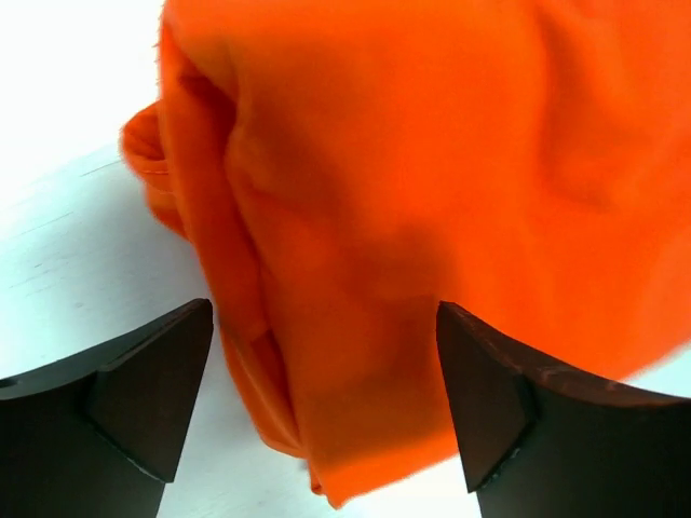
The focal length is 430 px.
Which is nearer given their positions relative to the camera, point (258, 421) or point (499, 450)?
point (499, 450)

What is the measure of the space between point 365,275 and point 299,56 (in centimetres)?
7.0

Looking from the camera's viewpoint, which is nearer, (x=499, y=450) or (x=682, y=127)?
(x=499, y=450)

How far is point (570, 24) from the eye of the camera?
13.8 cm

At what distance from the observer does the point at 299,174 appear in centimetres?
12.6

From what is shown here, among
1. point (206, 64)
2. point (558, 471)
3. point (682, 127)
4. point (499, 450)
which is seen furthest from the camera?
point (682, 127)

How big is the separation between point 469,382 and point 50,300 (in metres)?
0.147

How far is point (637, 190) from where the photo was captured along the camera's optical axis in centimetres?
16.9

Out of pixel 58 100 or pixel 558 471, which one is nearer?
pixel 558 471

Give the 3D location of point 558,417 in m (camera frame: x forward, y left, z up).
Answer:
(0.066, -0.035, -0.024)

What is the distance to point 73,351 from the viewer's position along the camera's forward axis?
0.162 metres

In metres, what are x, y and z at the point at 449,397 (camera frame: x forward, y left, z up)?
(0.132, -0.035, -0.042)

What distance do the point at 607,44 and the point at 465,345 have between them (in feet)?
0.381

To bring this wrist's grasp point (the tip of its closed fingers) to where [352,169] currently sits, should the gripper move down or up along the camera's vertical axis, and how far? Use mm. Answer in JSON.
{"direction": "up", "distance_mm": 45}

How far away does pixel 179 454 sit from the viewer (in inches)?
4.86

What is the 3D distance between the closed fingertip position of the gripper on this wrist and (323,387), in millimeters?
28

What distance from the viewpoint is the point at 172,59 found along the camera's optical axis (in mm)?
115

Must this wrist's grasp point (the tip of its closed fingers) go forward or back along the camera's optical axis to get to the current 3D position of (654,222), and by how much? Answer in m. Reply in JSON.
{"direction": "forward", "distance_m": 0.029}

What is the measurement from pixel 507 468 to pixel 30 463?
0.282ft

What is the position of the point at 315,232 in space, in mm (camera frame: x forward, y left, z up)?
(136, 7, 10)

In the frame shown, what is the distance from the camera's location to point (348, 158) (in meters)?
0.127

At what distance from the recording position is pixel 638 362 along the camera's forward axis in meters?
0.200

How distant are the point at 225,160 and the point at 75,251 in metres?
0.070

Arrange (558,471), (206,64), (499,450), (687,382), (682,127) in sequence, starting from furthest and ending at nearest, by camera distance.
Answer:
(687,382) → (682,127) → (206,64) → (499,450) → (558,471)

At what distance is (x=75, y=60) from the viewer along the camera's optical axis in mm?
130

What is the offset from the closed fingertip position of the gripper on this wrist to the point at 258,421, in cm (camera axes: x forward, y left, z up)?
(1.4, 2.5, -4.5)

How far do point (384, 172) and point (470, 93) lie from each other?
0.126ft
